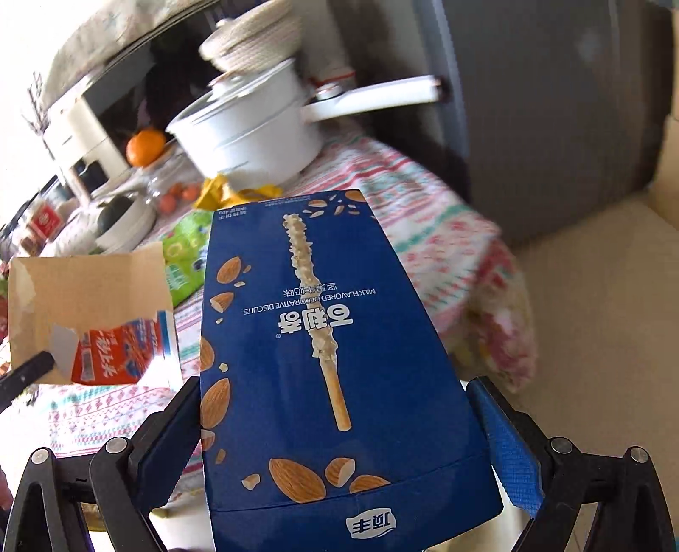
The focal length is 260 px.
From where the picture was taken, the surface at x=329, y=132 is about 54.3 cm away.
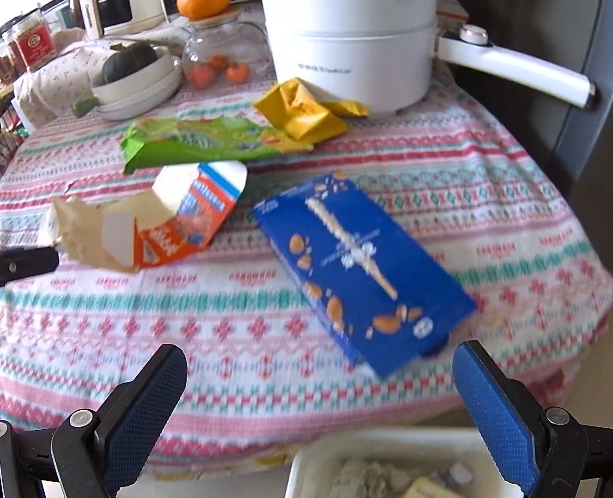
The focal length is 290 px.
From where the picture was taken, the surface at x=303, y=307 is about 25.8 cm away.
